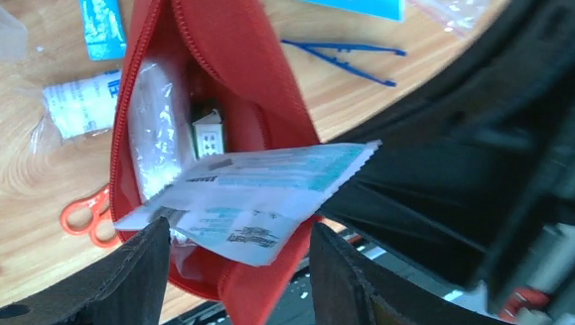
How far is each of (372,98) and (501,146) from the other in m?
0.253

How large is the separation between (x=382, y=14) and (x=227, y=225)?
0.226 metres

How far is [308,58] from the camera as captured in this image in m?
0.329

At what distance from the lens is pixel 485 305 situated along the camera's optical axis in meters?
0.146

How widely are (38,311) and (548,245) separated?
4.71 inches

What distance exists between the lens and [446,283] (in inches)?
6.09

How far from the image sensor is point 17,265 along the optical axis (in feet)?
0.946

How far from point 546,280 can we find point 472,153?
0.042m

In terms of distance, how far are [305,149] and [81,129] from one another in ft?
0.543

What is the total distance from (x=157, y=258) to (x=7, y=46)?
0.615ft

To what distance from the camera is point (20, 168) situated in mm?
269

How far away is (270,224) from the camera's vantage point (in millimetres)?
133

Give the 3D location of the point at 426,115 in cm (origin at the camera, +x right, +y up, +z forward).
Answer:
(4.1, 1.4, 13.4)

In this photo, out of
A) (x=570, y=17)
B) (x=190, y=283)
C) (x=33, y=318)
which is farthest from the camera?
(x=190, y=283)

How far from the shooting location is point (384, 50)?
13.76 inches

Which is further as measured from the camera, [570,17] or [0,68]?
[0,68]

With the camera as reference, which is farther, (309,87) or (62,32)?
(309,87)

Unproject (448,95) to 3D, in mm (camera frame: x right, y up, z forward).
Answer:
(47, 19, 132)

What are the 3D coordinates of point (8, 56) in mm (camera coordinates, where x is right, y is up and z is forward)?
(-162, 62, 235)

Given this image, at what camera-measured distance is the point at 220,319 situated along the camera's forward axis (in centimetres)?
37.8

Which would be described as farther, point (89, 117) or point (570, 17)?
point (89, 117)

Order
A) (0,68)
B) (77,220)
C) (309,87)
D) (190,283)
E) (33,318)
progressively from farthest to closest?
(309,87), (77,220), (0,68), (190,283), (33,318)

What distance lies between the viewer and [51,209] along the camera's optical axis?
0.939 ft
